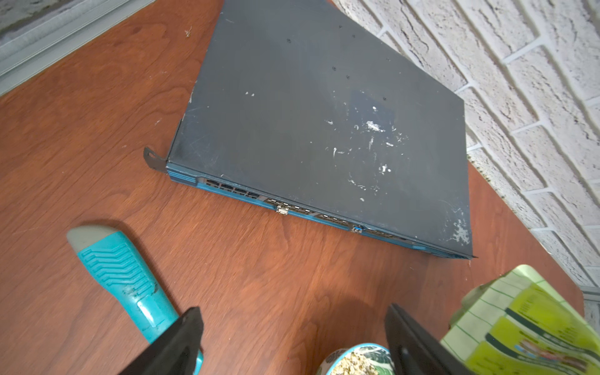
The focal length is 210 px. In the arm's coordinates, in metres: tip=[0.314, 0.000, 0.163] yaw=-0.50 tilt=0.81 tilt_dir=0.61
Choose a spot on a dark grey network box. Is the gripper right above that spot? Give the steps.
Dark grey network box: at (319, 130)
Going straight down, the gripper lands at: (237, 275)
Offset right in the image ≈ 0.080 m
Offset up in the image ≈ 0.156 m
Image right, in the arm's axes = (cos(yaw), sin(yaw)) = (cos(-0.50), sin(-0.50)) = (0.878, -0.479)
Image up, in the arm's axes = (-sin(yaw), cos(yaw)) = (0.479, 0.878)
Move = offset right × image right + offset up × image up = 0.080 × (0.878, -0.479) + 0.156 × (0.479, 0.878) = (0.145, 0.099) m
New position = tip + move = (0.314, 0.000) + (0.145, 0.099) = (0.459, 0.099) m
Distance to move = √(0.145² + 0.099²) = 0.176 m
Lined up (within 0.02 m)? 0.176 ≥ 0.02, so no
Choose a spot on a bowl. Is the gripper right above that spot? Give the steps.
Bowl: at (376, 353)
Going straight down, the gripper lands at: (237, 275)
Offset right in the image ≈ 0.147 m
Offset up in the image ≈ -0.080 m
Image right, in the arm's axes = (cos(yaw), sin(yaw)) = (cos(-0.50), sin(-0.50)) = (0.878, -0.479)
Image up, in the arm's axes = (-sin(yaw), cos(yaw)) = (0.479, 0.878)
Move = offset right × image right + offset up × image up = 0.147 × (0.878, -0.479) + (-0.080) × (0.479, 0.878) = (0.091, -0.141) m
New position = tip + move = (0.314, 0.000) + (0.091, -0.141) = (0.405, -0.141) m
Distance to move = √(0.091² + (-0.141)²) = 0.168 m
Lined up (within 0.02 m)? 0.168 ≥ 0.02, so no
